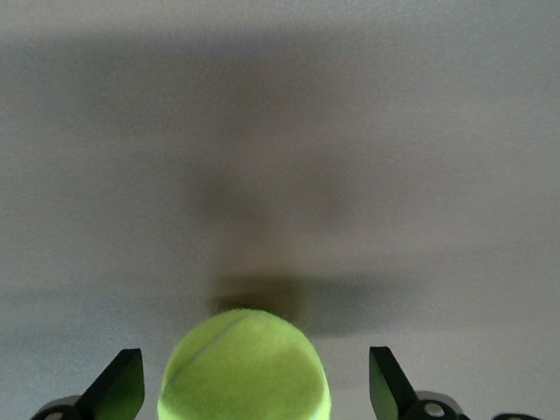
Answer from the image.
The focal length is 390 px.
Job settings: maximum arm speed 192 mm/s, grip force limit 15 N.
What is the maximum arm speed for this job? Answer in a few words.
192 mm/s
What's the depth of the yellow tennis ball at pixel (x=244, y=388) in this frame? Measure in centimetres.
The camera depth at the yellow tennis ball at pixel (x=244, y=388) is 13.4 centimetres.
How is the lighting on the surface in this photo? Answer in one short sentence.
The light is dim and soft, with blurry shadows on the surface.
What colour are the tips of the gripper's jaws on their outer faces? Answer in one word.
Black
I'd like to know the distance between the spot at pixel (x=315, y=177) and the spot at pixel (x=10, y=198). Measure in centimetres.
Straight-line distance, the spot at pixel (x=315, y=177) to the spot at pixel (x=10, y=198): 12.1 centimetres.
how far away is the spot at pixel (x=294, y=410) from the camera in this shot
Measure in centimetres.
The distance from the camera to the spot at pixel (x=294, y=410) is 13.4 centimetres.
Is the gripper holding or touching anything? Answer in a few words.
No, its jaws are open
Taking depth into account, what's the distance between the yellow tennis ball at pixel (x=244, y=388) and the spot at pixel (x=155, y=230)? Measure in centimetres.
distance from the yellow tennis ball at pixel (x=244, y=388) to the spot at pixel (x=155, y=230) is roughly 7.1 centimetres
